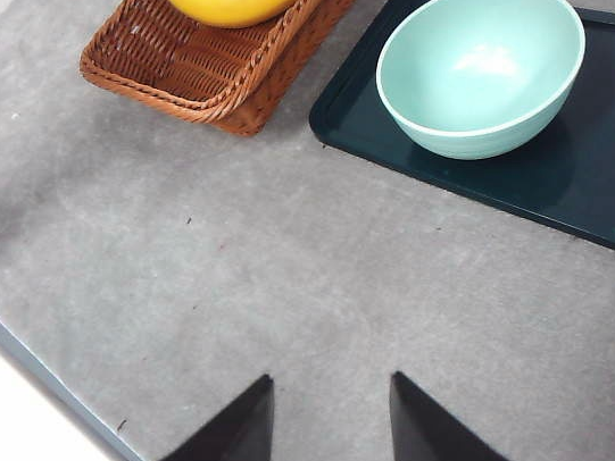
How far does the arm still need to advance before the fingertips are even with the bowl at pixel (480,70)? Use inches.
Approximately 11.1 in.
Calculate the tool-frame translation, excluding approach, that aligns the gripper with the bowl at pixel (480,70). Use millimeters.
Move 105 mm right and 70 mm up.
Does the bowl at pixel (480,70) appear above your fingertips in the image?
Yes.
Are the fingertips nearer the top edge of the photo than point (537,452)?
Yes.
